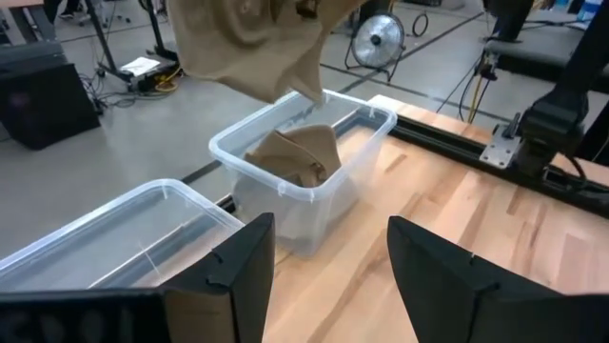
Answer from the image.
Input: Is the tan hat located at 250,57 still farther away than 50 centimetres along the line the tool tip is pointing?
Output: No
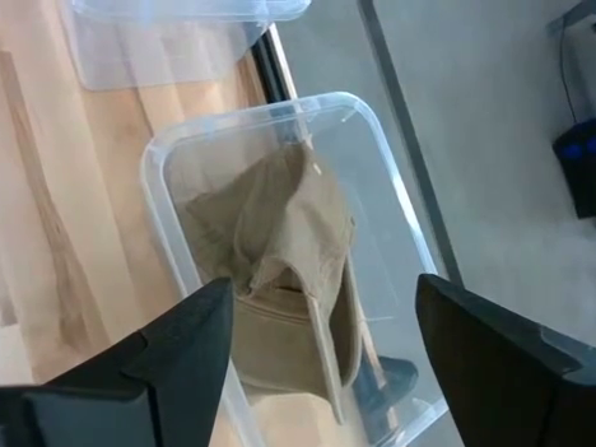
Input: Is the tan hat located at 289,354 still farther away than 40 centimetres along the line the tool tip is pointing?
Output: No
